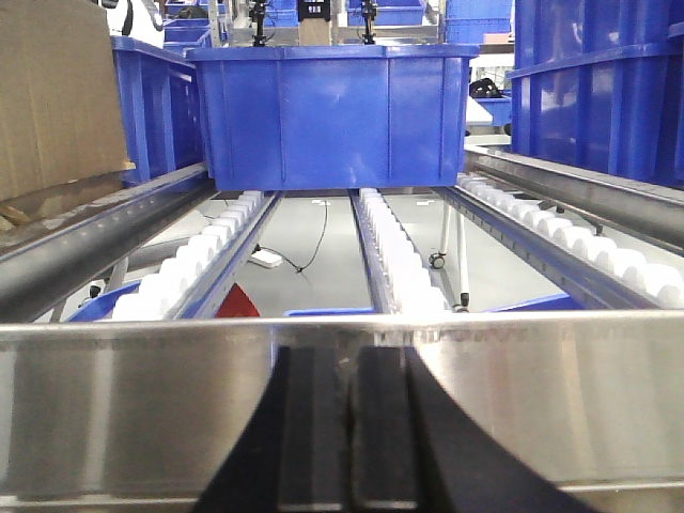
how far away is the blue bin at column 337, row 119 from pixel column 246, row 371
about 51.9 cm
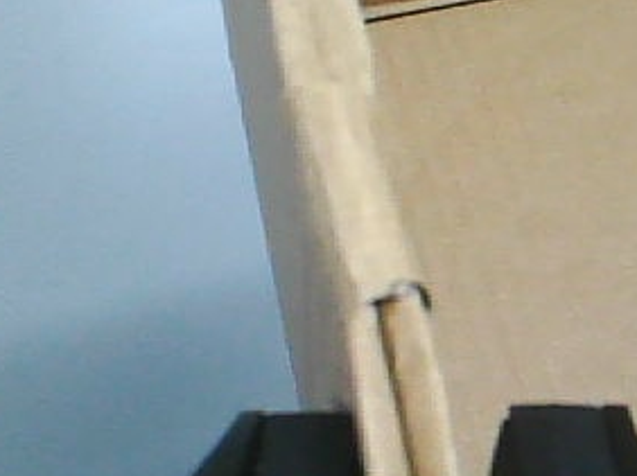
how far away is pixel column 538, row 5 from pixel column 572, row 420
about 26.0 cm
